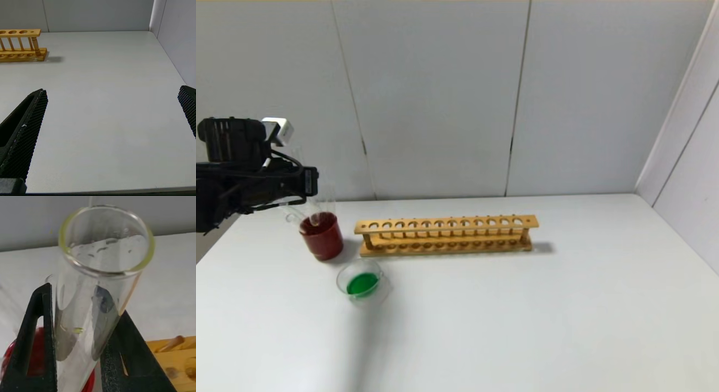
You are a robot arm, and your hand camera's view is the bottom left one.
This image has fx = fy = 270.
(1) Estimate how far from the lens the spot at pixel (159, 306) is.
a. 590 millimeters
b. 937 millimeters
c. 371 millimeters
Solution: c. 371 millimeters
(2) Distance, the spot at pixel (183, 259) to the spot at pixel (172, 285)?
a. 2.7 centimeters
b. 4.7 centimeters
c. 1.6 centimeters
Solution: b. 4.7 centimeters
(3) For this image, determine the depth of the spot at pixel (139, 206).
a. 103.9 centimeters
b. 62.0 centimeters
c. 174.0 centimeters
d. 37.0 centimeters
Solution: d. 37.0 centimeters
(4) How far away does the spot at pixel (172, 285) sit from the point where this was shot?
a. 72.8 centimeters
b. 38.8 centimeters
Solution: b. 38.8 centimeters
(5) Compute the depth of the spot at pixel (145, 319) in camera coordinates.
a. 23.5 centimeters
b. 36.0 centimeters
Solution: b. 36.0 centimeters
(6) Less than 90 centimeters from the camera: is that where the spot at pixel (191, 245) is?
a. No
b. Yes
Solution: b. Yes
